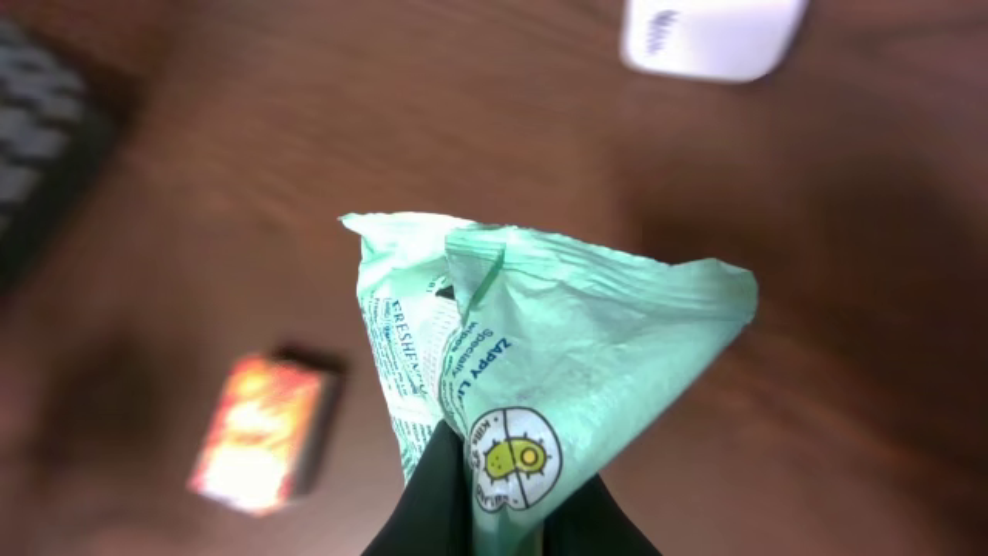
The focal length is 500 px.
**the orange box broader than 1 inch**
yes

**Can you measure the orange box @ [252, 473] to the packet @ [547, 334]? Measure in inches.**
9.7

